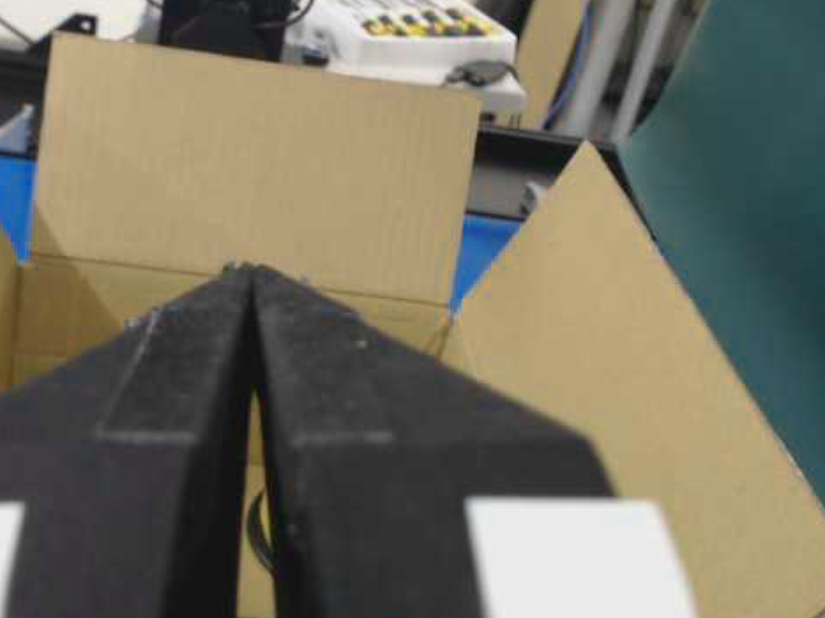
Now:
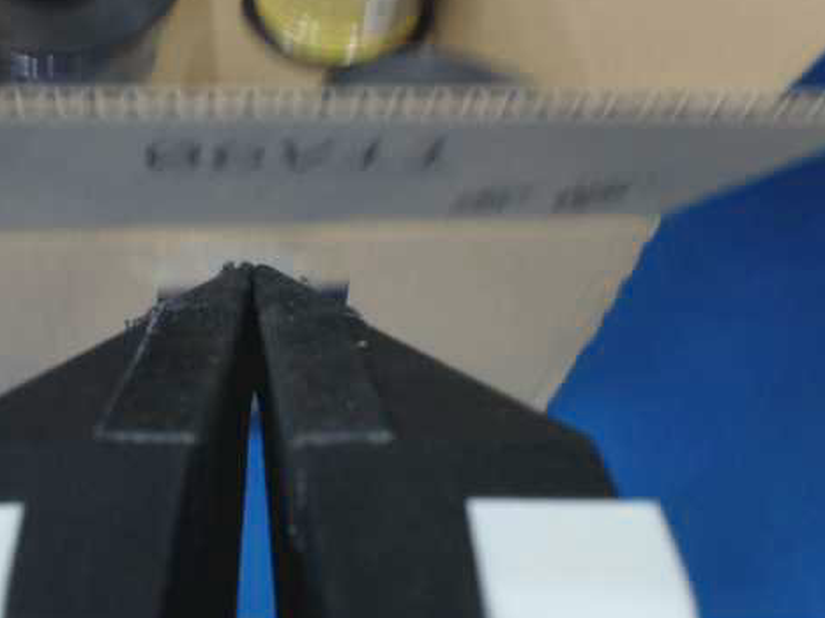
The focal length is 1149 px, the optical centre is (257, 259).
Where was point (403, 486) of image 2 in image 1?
on the gripper
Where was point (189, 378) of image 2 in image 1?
on the gripper
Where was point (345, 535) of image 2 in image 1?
on the gripper
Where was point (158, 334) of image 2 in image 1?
on the gripper
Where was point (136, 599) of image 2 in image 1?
on the gripper
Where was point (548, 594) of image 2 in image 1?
on the gripper
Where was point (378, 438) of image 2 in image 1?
on the gripper
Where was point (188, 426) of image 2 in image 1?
on the gripper
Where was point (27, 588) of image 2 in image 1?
on the gripper
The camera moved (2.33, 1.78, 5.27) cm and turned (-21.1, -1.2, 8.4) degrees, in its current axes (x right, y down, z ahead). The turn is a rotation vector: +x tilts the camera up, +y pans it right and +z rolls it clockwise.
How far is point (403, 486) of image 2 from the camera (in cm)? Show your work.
Same point in image 1: it moves with the camera, so can't triangulate
Depth by eye ≈ 8.8 cm
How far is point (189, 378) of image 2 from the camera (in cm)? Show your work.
Same point in image 1: it moves with the camera, so can't triangulate
Depth by eye ≈ 11.1 cm
